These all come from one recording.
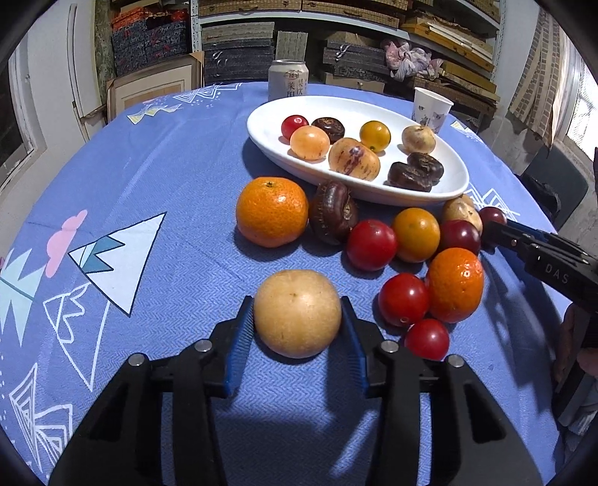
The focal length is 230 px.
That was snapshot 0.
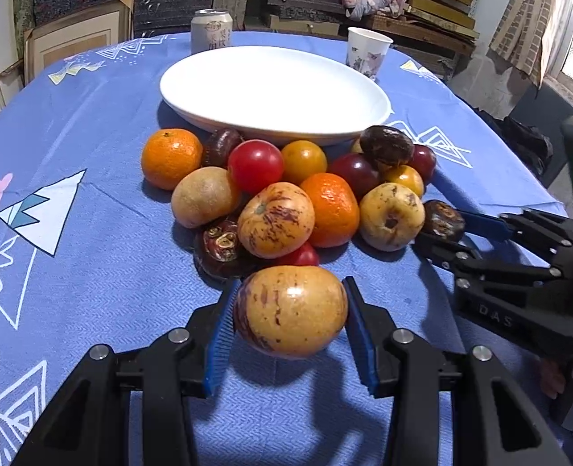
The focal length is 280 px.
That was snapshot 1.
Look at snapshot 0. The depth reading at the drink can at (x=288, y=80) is 28cm.
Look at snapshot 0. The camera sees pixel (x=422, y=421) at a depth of 8cm.
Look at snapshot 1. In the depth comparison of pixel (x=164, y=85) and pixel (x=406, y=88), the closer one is pixel (x=164, y=85).
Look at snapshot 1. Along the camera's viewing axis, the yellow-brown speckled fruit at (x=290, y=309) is 9cm out.
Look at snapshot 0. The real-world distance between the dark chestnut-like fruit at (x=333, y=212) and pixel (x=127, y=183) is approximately 22cm.
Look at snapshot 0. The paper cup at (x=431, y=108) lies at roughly 28cm from the camera.
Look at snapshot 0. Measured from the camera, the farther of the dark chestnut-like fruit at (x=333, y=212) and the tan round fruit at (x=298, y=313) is the dark chestnut-like fruit.
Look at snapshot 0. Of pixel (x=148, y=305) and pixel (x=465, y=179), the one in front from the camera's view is pixel (x=148, y=305).
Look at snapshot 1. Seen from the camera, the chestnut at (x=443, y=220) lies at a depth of 18cm.
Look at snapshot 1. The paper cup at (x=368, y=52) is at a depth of 34cm.
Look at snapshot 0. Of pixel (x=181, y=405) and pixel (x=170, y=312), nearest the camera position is pixel (x=181, y=405).
